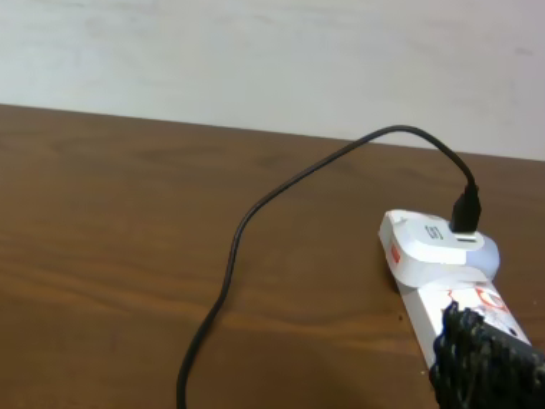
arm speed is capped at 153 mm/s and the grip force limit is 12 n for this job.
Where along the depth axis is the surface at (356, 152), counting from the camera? 58.9cm
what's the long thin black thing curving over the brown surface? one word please cable
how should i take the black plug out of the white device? hold the white device steady and pull the plug straight out by its body, not by the cord.
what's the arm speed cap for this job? the arm speed is capped at 153 mm/s.
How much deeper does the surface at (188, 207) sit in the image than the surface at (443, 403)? 33.7cm
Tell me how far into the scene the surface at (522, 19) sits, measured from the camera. 55.8cm
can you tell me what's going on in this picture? a black cable is plugged into a white device on a brown wood-look surface, with a pale area behind it and a dark textured gripper tip in the bottom right corner.
